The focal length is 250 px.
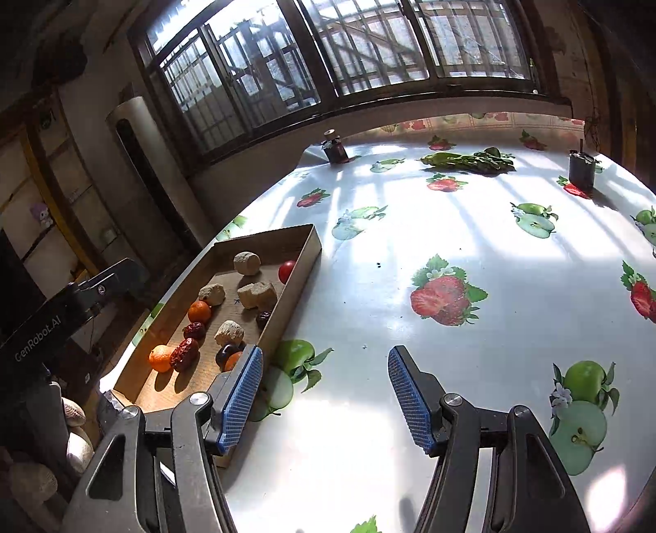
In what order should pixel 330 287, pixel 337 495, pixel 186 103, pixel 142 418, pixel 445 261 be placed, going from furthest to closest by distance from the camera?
pixel 186 103 > pixel 330 287 > pixel 445 261 > pixel 337 495 > pixel 142 418

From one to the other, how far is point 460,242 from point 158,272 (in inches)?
68.51

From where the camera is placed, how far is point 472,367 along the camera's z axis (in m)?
0.156

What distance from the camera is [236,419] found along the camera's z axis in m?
0.073

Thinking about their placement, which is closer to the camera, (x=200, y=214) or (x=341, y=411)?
(x=341, y=411)

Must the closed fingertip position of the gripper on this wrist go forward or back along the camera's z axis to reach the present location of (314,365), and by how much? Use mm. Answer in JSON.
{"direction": "forward", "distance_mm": 81}

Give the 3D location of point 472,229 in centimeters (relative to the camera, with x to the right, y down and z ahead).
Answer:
(18.0, -6.5, 26.3)

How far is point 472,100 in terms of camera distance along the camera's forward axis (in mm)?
802

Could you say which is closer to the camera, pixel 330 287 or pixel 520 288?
pixel 520 288

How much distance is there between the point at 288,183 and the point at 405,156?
307mm

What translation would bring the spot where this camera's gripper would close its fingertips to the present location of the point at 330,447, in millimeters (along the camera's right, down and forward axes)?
(3, 80, 23)

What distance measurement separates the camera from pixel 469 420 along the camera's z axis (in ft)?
0.205

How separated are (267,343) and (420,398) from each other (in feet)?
0.535

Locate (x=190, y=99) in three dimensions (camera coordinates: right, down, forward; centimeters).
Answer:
(-105.1, -144.6, 137.0)

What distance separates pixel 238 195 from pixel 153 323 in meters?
1.663

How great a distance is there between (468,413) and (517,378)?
0.117 m

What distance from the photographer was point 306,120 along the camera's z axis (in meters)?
1.207

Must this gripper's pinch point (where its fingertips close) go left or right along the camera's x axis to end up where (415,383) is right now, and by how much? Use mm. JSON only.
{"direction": "right", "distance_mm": 33}

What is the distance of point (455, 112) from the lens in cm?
89.1

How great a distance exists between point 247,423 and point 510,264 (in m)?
0.293

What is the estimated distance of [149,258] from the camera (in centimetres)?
163.3

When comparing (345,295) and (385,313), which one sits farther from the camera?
(345,295)

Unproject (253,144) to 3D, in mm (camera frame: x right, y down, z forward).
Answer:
(-463, -899, 1416)

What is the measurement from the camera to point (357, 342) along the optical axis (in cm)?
21.3

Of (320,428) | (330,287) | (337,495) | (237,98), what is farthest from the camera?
(237,98)

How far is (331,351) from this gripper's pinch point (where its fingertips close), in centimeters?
8.9

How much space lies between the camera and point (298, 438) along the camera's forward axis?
16.4 cm
